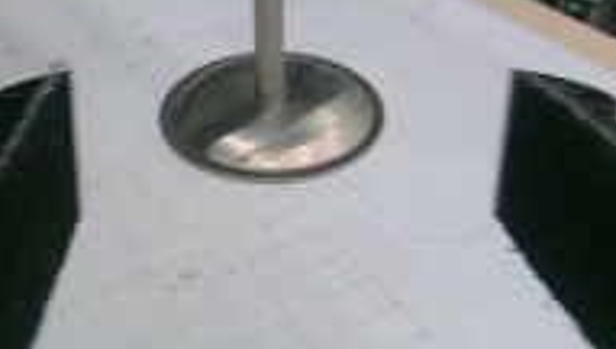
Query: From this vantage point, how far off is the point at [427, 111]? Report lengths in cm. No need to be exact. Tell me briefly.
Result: 48 cm from the camera.
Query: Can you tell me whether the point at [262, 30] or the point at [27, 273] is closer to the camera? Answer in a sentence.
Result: It's the point at [27, 273].
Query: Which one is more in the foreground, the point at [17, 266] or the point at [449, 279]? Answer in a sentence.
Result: The nearer one is the point at [17, 266].
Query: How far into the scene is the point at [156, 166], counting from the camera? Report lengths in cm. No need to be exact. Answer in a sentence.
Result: It's roughly 42 cm from the lens.
